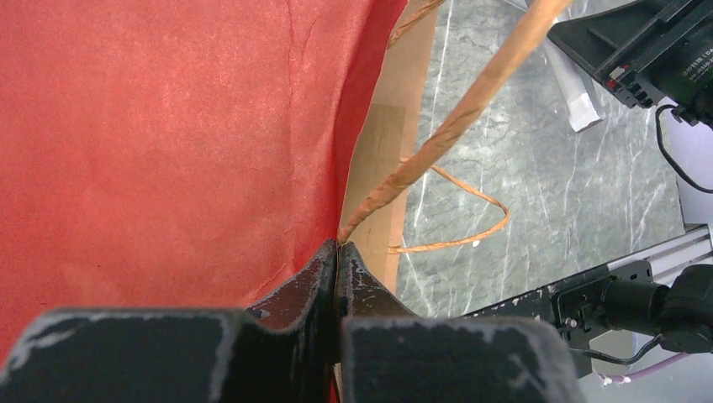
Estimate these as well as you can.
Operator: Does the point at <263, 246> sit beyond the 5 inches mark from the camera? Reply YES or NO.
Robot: YES
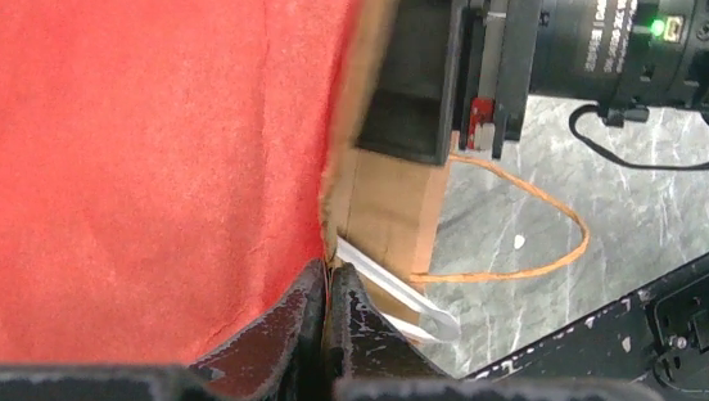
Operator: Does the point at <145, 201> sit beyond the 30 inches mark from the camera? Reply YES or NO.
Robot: NO
